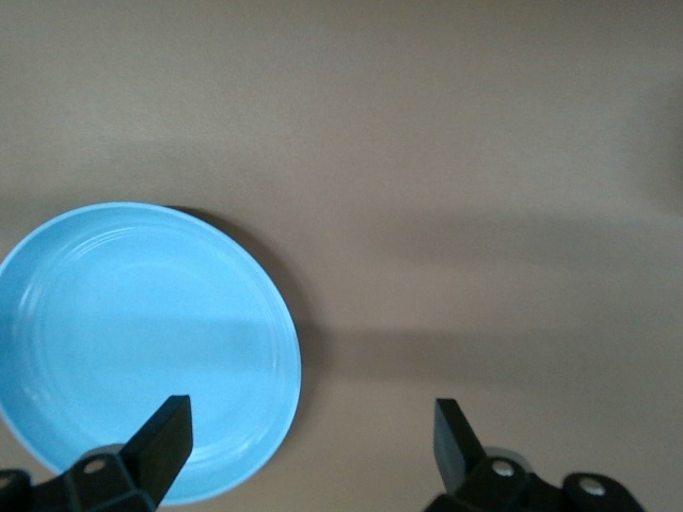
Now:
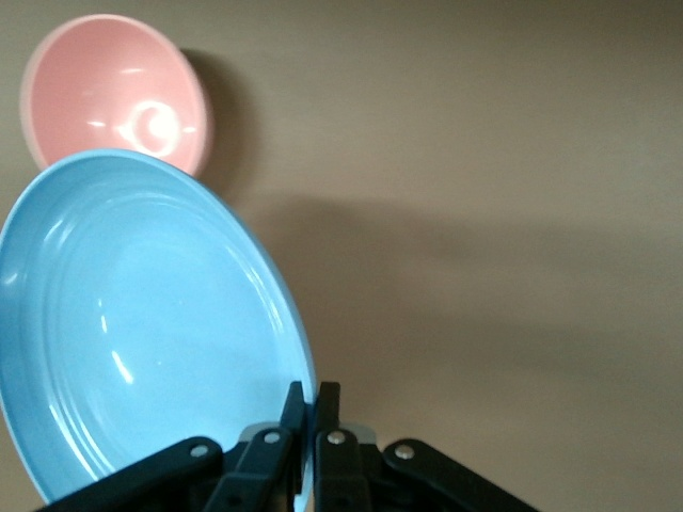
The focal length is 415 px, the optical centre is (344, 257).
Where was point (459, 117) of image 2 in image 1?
[186, 87]
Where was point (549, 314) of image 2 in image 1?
[334, 328]
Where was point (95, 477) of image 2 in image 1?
out of view
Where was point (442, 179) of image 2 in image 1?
[177, 168]
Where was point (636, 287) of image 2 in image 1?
[433, 287]
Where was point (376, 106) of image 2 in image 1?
[82, 78]
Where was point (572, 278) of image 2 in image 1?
[355, 282]
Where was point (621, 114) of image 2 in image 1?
[382, 72]
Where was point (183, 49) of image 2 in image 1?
out of view
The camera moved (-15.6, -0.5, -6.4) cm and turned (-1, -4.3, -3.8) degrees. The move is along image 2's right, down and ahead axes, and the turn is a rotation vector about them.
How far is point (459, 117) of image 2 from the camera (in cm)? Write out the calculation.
In image 1: (186, 87)
Lens distortion: small
Corrected for the turn = (186, 87) rotated by (1, 4.3, 3.8) degrees = (231, 74)
Parallax in x = 231 - 459 = -228 px
Pixels from centre = 231 - 344 = -113 px
Depth = (focal length · move right - pixels from centre · move ahead) / parallax = (415 · (-15.6) - (-113) · (-6.4)) / (-228) = (-6474 - 723.2) / (-228) = -7197.2 / (-228) = 31.6 cm
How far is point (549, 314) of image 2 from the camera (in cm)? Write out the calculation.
In image 1: (334, 328)
Lens distortion: small
Corrected for the turn = (334, 328) rotated by (1, 4.3, 3.8) degrees = (361, 321)
Parallax in x = 361 - 549 = -188 px
Pixels from centre = 361 - 344 = 17 px
Depth = (focal length · move right - pixels from centre · move ahead) / parallax = (415 · (-15.6) - 17 · (-6.4)) / (-188) = (-6474 - (-108.8)) / (-188) = -6365.2 / (-188) = 33.9 cm
